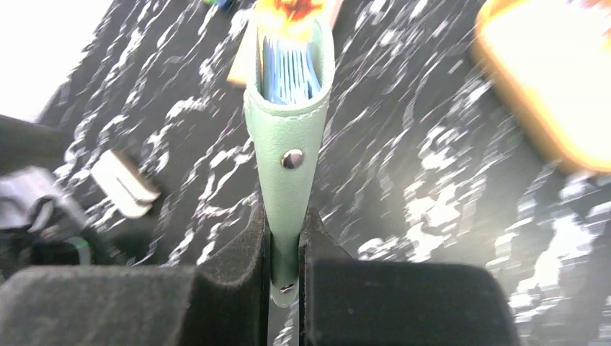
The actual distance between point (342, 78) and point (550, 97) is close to 20.6 cm.
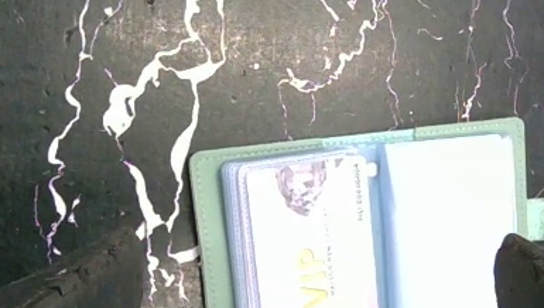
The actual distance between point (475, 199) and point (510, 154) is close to 2.8 cm.
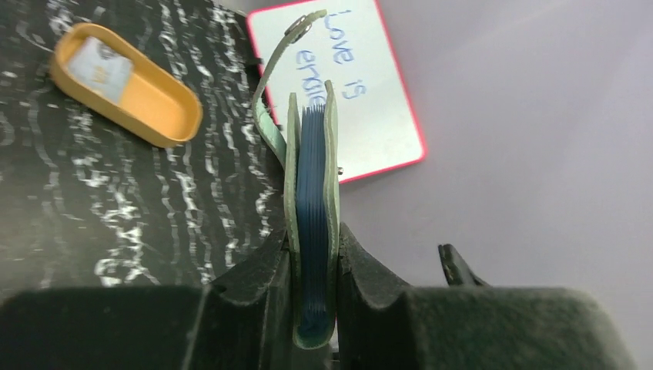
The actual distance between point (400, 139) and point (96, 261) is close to 58.5 cm.
